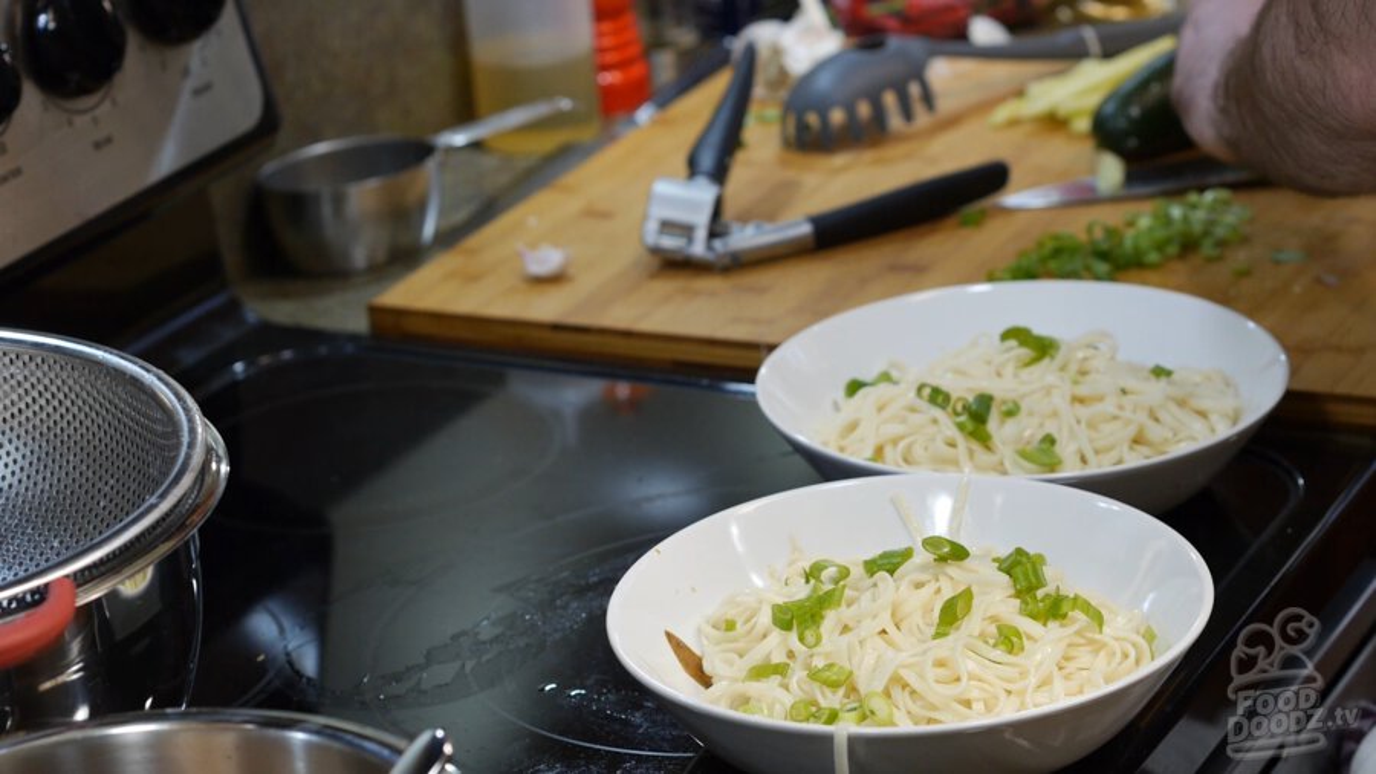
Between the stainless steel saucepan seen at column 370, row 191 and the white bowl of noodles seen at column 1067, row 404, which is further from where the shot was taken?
the stainless steel saucepan
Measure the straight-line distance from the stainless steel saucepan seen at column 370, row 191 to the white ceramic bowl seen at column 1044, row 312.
386 millimetres
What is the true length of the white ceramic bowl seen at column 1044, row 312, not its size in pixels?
236 millimetres
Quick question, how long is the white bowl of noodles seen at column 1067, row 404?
228 millimetres
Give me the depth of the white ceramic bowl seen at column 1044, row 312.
1177 millimetres
